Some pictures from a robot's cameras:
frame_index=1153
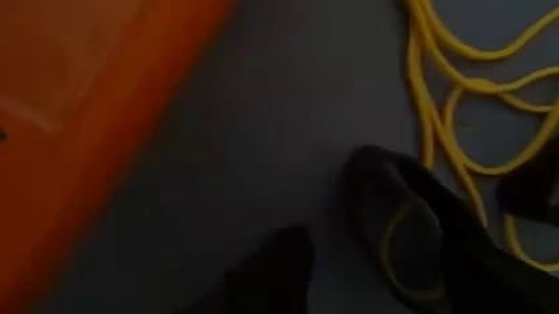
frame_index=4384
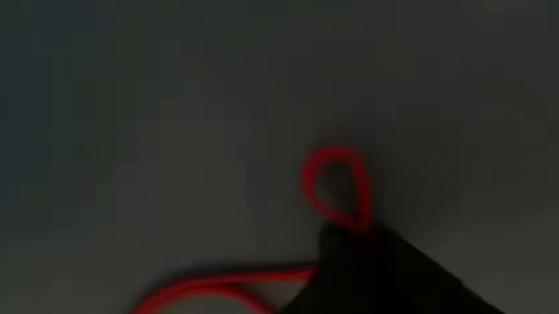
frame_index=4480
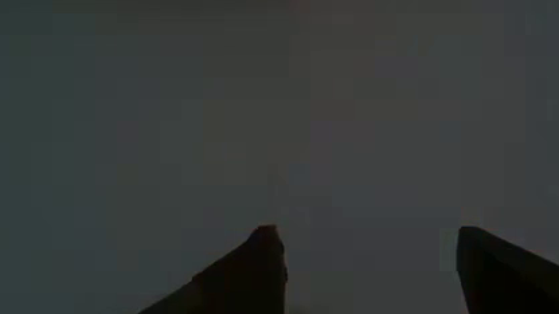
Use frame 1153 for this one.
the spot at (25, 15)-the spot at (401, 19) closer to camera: spot at (25, 15)
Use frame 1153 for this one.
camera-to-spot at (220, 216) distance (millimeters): 101
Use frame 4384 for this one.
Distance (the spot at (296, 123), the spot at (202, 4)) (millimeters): 31
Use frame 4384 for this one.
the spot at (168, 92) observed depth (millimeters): 97
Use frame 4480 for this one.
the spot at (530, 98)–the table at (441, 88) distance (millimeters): 43
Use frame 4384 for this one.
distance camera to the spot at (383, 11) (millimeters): 85
